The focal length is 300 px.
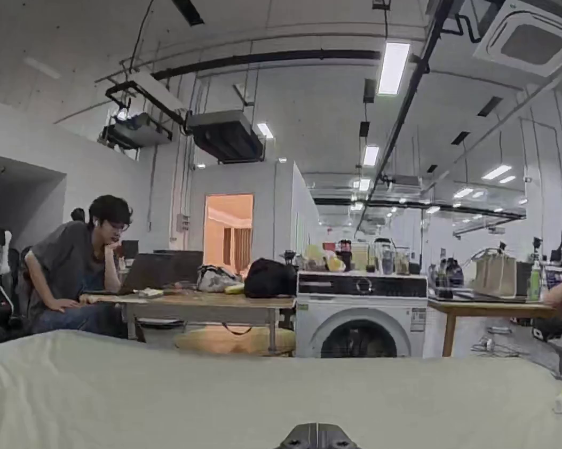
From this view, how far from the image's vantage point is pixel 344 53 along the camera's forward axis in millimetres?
3635

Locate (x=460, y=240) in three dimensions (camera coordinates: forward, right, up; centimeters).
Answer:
(699.0, 462.6, -24.0)

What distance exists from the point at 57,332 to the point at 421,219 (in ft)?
25.477

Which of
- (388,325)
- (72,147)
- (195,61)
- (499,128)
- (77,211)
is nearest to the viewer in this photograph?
(388,325)

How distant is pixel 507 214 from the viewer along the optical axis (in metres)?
6.401

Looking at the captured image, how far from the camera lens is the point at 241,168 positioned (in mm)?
6622

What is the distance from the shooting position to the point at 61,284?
1278mm

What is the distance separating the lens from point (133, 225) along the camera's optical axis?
581.5 cm

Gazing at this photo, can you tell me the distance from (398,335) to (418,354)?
135mm

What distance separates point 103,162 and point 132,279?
16.268 feet

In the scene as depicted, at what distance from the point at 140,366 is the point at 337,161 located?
7.753m

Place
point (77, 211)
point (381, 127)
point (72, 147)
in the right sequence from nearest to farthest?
1. point (77, 211)
2. point (72, 147)
3. point (381, 127)

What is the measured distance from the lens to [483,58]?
2640mm

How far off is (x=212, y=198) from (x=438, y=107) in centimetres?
590.2

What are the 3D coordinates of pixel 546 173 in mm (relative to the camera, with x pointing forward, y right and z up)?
(4662, 5328, 1434)

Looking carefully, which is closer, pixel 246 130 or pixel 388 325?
pixel 388 325

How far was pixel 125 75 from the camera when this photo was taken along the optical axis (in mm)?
4728

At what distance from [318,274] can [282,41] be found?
4.567m

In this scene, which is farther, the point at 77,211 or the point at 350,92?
the point at 350,92

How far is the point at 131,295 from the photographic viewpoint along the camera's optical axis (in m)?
1.188

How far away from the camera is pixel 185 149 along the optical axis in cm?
651.4

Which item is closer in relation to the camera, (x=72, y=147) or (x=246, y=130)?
(x=72, y=147)

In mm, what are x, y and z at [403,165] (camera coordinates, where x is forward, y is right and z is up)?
(7900, 3283, 1753)
